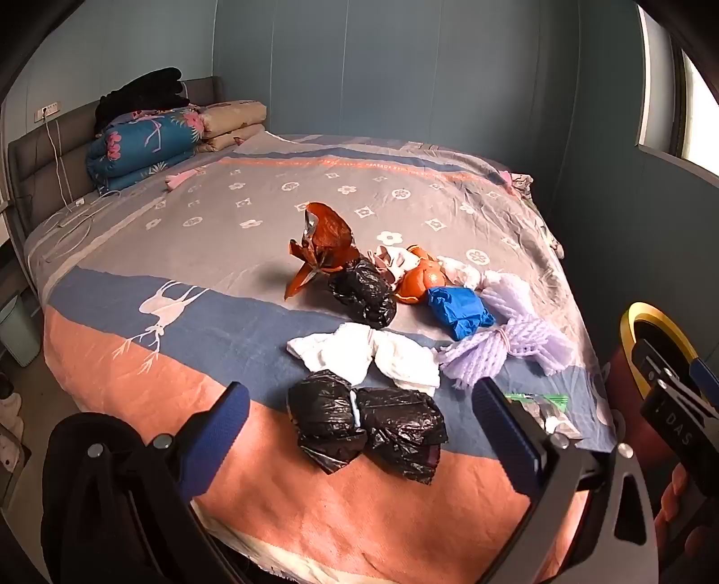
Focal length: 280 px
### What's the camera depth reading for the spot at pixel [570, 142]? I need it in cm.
About 105.2 cm.

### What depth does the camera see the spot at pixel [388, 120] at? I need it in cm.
About 146.8 cm.

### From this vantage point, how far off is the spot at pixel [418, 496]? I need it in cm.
About 16.7 cm.

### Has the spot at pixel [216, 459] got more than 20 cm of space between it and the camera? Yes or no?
No.

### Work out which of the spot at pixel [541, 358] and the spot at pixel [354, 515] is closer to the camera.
The spot at pixel [354, 515].

